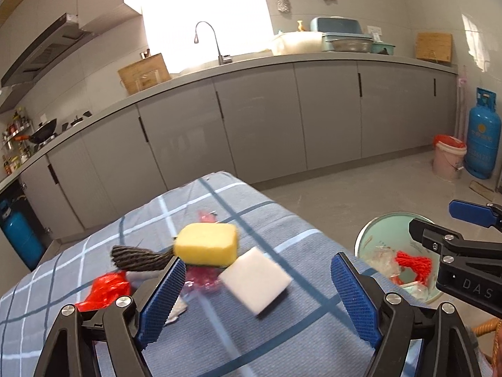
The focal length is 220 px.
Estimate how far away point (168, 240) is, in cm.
33.1
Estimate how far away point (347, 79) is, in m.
1.02
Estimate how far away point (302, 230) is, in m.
0.30
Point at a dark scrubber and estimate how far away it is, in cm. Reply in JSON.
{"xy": [137, 259], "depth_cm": 24.4}
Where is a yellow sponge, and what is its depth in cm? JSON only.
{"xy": [206, 243], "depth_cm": 22.2}
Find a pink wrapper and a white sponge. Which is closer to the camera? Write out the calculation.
Pink wrapper: at (203, 282), depth ≈ 22.9 cm
White sponge: at (255, 278), depth ≈ 20.5 cm
Compare the depths: 20.5 < 22.9
Closer to the camera: white sponge
